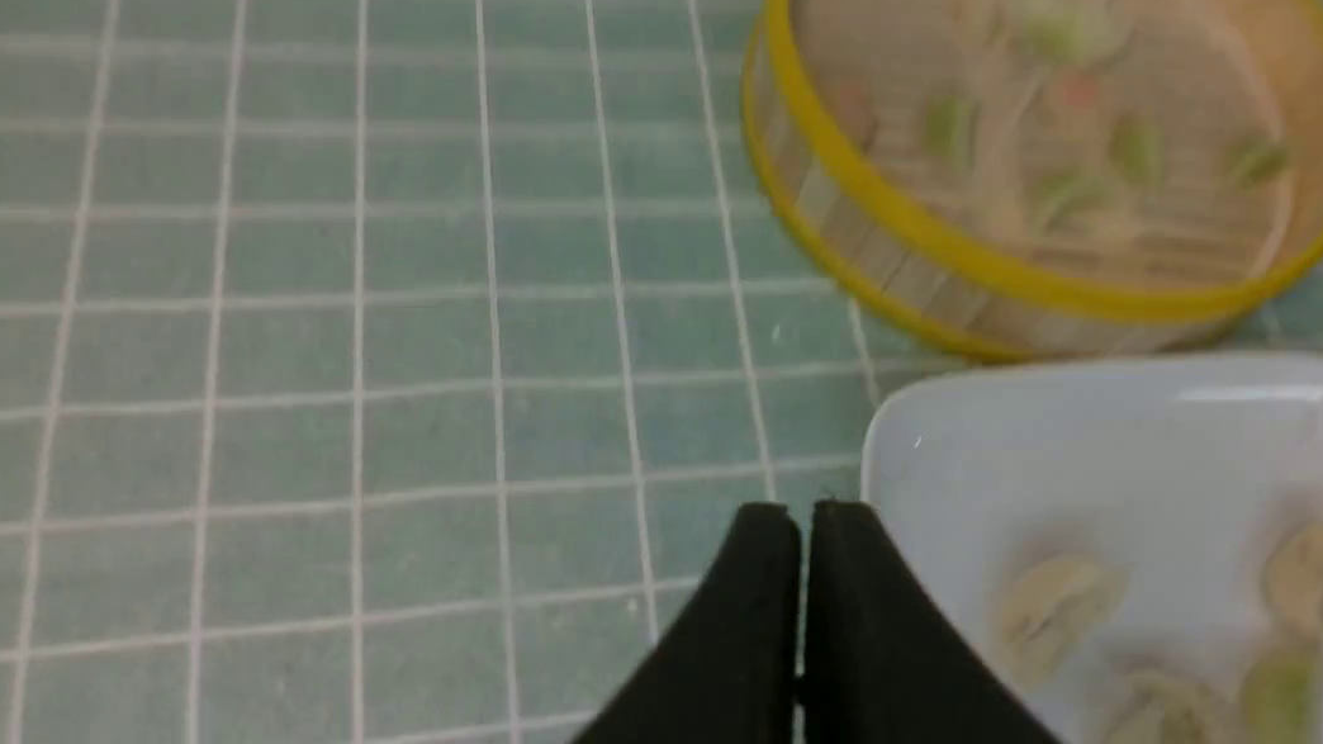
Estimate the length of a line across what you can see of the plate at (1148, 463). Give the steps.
True size ≈ 12.1 cm
Opposite edges: (1198, 356), (1198, 677)
Apparent size = 677 − 356 = 321 px
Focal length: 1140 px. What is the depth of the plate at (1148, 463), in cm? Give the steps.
Depth = focal length × true size ÷ apparent size = 1140 × 12.1 ÷ 321 = 43.0 cm
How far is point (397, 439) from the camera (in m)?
0.40
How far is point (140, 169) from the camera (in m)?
0.42
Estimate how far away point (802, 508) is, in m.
0.41
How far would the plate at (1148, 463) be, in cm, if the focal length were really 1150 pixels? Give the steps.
Depth = focal length × true size ÷ apparent size = 1150 × 12.1 ÷ 321 = 43.3 cm
